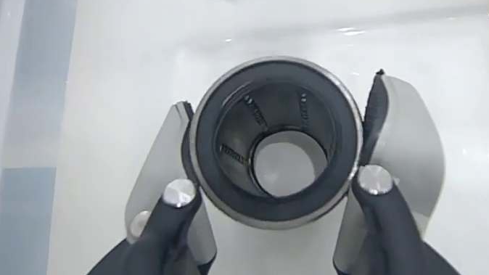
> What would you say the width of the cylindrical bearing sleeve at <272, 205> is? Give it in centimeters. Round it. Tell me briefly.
The cylindrical bearing sleeve at <272, 205> has a width of 5 centimeters.
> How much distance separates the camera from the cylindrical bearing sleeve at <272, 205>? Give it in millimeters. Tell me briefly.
The distance from the camera to the cylindrical bearing sleeve at <272, 205> is 99 millimeters.
